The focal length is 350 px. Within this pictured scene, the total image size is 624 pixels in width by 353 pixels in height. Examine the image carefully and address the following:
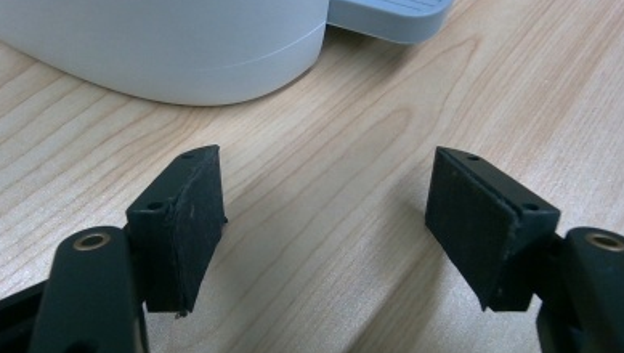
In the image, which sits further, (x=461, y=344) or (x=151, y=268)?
(x=461, y=344)

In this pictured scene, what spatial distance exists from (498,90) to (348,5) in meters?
0.07

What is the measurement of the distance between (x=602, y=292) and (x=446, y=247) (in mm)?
38

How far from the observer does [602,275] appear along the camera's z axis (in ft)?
0.18

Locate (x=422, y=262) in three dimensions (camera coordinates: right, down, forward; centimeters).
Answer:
(3.2, 2.5, 10.2)

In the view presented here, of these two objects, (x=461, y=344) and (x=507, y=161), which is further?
(x=507, y=161)

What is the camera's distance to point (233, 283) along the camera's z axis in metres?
0.10

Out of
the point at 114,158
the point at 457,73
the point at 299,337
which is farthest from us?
the point at 457,73

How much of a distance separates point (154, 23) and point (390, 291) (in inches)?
3.84

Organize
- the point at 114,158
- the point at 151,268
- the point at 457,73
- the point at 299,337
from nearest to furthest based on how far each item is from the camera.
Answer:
the point at 151,268 < the point at 299,337 < the point at 114,158 < the point at 457,73

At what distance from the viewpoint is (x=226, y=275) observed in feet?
0.32

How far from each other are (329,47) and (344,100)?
2.7cm

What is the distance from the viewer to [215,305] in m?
0.09

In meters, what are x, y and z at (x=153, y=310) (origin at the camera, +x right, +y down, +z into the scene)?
(-0.033, 0.028, 0.072)

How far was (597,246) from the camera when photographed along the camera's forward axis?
60 millimetres

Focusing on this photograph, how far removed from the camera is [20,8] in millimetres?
103

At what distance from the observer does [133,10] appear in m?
0.09

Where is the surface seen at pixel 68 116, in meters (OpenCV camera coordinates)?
(-0.086, -0.021, 0.120)

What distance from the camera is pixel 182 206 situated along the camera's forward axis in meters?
0.07

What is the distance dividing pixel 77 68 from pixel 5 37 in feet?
0.10

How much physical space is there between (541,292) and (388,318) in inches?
1.57

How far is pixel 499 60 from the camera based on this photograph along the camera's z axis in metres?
0.14
